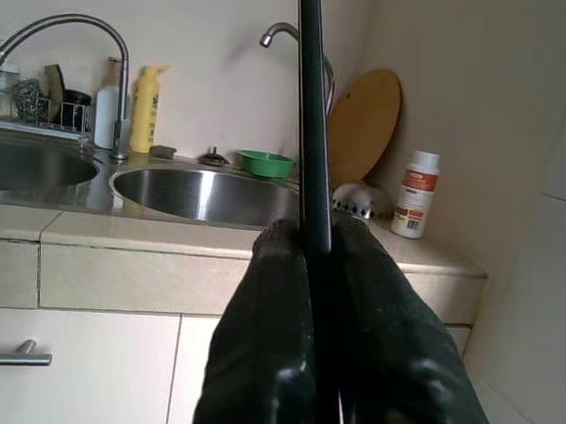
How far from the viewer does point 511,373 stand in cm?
46.7

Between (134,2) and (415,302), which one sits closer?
(415,302)

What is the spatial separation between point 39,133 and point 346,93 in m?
0.66

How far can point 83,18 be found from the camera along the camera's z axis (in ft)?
2.21

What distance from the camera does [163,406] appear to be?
1.513 feet

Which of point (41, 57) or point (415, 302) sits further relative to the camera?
point (41, 57)

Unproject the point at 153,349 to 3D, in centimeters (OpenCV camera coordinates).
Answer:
(-14.3, 15.2, 43.6)

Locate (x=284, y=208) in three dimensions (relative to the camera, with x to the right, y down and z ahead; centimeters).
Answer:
(0.3, -0.8, 80.4)

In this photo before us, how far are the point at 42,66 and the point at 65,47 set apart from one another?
0.207 feet

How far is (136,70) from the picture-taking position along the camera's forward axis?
845 millimetres

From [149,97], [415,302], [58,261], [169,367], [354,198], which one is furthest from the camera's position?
[149,97]

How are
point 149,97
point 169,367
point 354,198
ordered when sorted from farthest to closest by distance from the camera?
point 149,97, point 354,198, point 169,367

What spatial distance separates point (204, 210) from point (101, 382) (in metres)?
0.45

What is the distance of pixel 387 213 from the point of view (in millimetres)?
699

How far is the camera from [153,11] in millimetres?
823

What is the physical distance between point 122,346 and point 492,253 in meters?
0.46

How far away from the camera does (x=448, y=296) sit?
507 mm

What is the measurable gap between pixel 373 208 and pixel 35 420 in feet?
1.80

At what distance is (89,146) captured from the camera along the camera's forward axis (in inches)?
32.11

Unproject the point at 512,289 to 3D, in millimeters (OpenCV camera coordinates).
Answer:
(278, 93, 481)

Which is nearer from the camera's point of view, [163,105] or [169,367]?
[169,367]

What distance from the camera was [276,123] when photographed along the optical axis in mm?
947

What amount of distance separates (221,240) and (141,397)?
202mm
